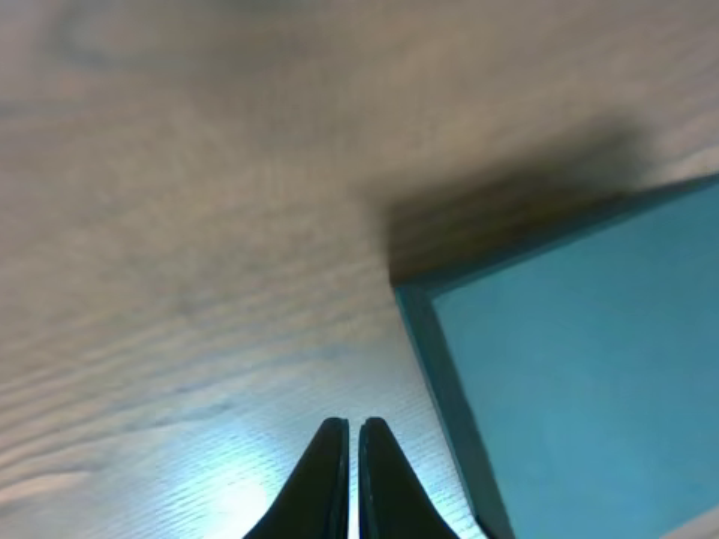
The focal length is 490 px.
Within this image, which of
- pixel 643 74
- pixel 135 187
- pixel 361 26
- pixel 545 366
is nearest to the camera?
pixel 545 366

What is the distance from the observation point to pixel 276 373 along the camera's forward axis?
319 mm

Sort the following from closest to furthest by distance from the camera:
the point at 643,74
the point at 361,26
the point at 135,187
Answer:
the point at 135,187 → the point at 361,26 → the point at 643,74

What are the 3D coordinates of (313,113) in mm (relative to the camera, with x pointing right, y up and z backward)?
(-30, 103, -321)

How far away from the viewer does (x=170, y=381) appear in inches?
12.06

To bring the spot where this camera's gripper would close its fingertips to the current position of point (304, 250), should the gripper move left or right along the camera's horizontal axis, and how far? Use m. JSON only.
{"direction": "left", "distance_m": 0.034}

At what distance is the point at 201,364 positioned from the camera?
31.0 cm

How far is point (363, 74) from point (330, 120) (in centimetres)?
3.9

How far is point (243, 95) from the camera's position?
0.313 meters

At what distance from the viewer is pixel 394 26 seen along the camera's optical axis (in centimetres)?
33.0

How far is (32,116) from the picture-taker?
29.0cm

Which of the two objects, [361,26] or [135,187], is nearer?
[135,187]

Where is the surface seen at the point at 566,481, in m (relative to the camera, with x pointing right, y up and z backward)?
(0.113, -0.116, -0.265)

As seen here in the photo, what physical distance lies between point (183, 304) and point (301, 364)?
0.280 ft

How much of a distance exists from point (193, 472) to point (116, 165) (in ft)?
0.660

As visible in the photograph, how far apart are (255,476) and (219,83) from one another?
257mm

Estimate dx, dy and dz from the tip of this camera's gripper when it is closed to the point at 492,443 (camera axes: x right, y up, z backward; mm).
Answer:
(72, -58, -162)

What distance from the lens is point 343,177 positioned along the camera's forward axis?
0.325 m

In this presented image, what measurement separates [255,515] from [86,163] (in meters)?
0.250

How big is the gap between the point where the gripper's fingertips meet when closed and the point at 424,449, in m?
0.263

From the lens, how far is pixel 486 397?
256mm

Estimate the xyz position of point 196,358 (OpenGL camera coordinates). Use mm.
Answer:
(-104, -57, -309)

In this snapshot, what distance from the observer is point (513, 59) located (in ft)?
1.136

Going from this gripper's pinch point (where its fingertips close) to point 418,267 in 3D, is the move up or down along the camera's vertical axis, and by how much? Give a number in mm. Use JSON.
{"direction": "up", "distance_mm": 35}

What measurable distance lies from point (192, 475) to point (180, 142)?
213 millimetres

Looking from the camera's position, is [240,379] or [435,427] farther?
[435,427]

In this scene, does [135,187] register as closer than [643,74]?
Yes
